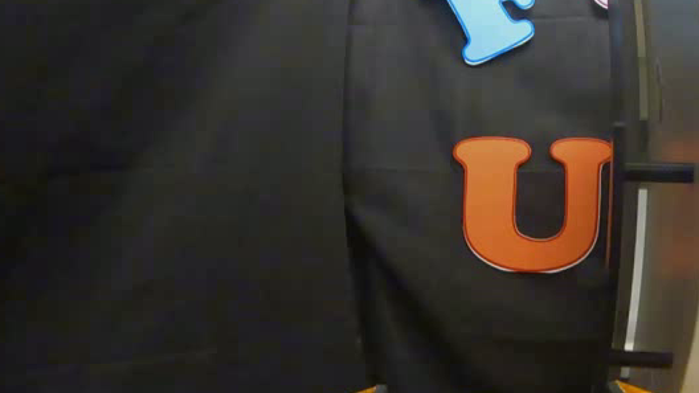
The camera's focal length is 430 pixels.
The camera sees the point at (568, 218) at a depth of 68.1 cm.
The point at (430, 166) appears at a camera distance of 82.0 cm.
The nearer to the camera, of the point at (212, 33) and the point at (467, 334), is the point at (212, 33).
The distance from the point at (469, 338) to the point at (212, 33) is 82.8 cm.
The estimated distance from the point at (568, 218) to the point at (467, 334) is 34.1 cm.
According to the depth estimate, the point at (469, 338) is 79.9 cm from the camera.
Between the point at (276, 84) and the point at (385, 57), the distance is 24.1 cm.
